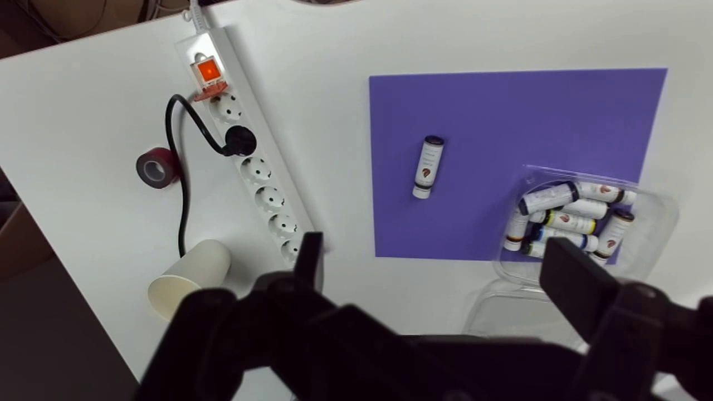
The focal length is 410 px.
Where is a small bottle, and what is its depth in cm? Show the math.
Position in the image: (431, 151)
Opposite edges: (420, 198), (435, 136)
Size in the image = √((435 − 420)² + (198 − 136)²) = 64 px
True size ≈ 8.3 cm
Depth = focal length × true size ÷ size in the image = 410 × 8.3 ÷ 64 = 53.2 cm
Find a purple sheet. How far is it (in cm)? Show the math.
Position in the image: (565, 120)
Opposite edges: (372, 169), (643, 162)
Size in the image = √((643 − 372)² + (169 − 162)²) = 271 px
True size ≈ 32.6 cm
Depth = focal length × true size ÷ size in the image = 410 × 32.6 ÷ 271 = 49.3 cm
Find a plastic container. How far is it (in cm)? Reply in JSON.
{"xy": [654, 208], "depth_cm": 51.5}
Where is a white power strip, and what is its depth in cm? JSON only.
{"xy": [234, 107], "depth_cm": 49.7}
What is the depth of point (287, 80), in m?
0.499
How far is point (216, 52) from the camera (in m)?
0.459
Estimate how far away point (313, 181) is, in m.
0.557
